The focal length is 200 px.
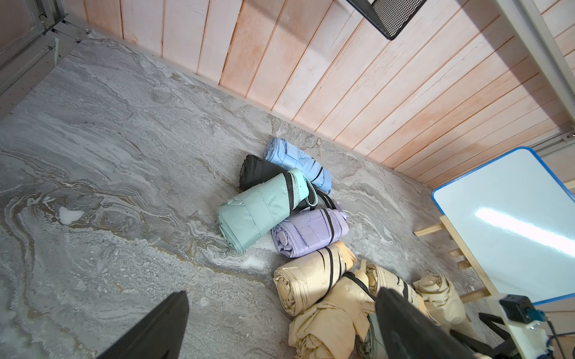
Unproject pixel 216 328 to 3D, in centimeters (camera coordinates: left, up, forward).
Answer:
(8.1, -16.6, 24.7)

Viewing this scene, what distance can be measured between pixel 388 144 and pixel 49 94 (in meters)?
0.720

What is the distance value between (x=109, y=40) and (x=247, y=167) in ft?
1.063

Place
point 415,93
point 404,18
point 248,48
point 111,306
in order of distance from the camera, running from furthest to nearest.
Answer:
point 415,93
point 248,48
point 404,18
point 111,306

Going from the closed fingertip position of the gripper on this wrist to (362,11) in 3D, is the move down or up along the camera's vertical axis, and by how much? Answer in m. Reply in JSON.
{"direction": "up", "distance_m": 0.238}

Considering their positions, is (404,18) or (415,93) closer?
(404,18)

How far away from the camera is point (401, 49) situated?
0.410 meters

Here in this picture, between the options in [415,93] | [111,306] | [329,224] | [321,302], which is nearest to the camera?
[111,306]

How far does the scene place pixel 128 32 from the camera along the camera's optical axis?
0.381 m

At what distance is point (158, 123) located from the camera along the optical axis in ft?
1.078

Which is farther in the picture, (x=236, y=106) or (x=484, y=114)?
(x=484, y=114)

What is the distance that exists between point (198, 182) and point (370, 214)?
399 mm

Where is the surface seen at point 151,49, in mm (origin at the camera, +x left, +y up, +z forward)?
(262, 252, 403)

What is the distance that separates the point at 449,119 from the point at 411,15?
17.01 inches

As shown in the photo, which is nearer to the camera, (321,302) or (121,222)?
(121,222)

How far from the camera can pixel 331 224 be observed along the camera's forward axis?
0.364 metres

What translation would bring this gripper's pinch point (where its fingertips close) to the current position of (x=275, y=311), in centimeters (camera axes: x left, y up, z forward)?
(1.1, -12.1, 19.4)

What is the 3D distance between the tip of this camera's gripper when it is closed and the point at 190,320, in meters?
0.206

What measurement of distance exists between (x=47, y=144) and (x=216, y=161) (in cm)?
20.1

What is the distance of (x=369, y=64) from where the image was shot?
0.433m

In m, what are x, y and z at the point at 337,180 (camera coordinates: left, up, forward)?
(-0.136, 0.007, 0.494)

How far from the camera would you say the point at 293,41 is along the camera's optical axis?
1.303ft

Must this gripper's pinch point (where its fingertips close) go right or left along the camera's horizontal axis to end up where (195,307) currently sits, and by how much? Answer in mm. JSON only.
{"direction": "left", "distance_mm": 106}

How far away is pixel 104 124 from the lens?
288mm

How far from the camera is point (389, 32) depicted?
26.1 cm

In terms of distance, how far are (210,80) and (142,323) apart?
0.474 metres

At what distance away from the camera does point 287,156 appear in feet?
1.238
